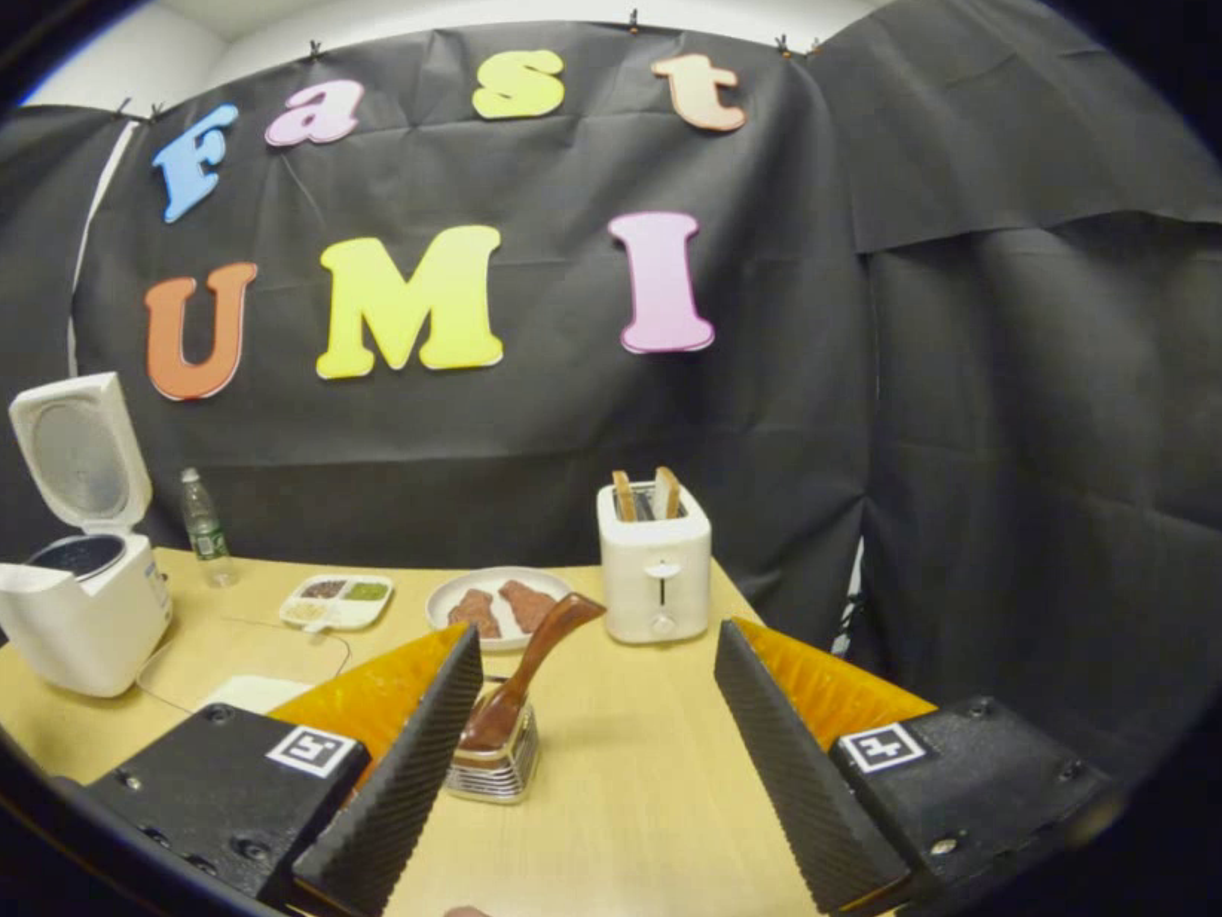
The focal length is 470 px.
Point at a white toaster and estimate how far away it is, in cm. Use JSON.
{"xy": [651, 552], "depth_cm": 50.5}
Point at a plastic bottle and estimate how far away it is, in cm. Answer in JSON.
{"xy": [202, 519], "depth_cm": 57.7}
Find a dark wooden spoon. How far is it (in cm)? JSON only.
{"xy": [492, 720], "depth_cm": 30.4}
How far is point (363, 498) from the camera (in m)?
0.810
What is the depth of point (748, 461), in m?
0.905
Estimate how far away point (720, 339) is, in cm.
86.2
